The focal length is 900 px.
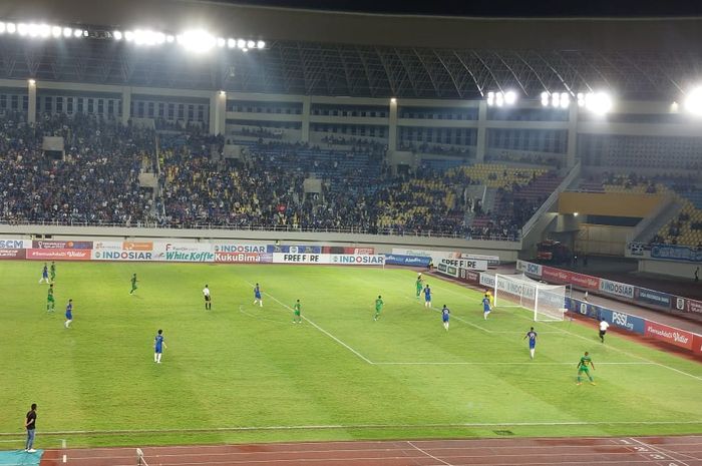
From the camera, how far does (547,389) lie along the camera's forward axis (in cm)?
3169

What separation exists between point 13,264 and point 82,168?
1758 cm

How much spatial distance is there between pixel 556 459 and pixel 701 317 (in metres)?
29.5

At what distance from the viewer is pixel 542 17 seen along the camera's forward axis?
3422cm

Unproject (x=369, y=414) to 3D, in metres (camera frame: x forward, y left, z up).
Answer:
(27.31, -0.56, -5.51)

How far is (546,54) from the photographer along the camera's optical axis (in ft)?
240

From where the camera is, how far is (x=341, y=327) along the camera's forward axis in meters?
42.9

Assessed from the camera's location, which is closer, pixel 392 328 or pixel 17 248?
pixel 392 328

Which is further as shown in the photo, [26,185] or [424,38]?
[26,185]

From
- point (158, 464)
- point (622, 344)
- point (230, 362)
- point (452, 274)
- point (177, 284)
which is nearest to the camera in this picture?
point (158, 464)

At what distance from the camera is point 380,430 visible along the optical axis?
84.5 feet

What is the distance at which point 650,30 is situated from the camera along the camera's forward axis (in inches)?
1328

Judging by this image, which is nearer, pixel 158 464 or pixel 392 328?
pixel 158 464

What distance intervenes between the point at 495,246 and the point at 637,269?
11826 millimetres

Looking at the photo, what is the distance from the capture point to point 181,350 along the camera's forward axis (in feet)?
117

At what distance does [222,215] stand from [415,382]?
47.7 metres

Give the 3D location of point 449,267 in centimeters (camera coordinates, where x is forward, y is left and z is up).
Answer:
(6831, -750, -259)

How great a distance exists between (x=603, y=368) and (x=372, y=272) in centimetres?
3415

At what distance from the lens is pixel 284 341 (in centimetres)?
3859

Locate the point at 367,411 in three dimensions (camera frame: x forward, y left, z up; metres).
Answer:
(27.64, -0.51, -5.49)

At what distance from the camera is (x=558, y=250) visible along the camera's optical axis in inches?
3000

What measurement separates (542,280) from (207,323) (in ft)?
99.5

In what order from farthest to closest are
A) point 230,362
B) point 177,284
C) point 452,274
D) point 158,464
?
point 452,274 > point 177,284 > point 230,362 > point 158,464
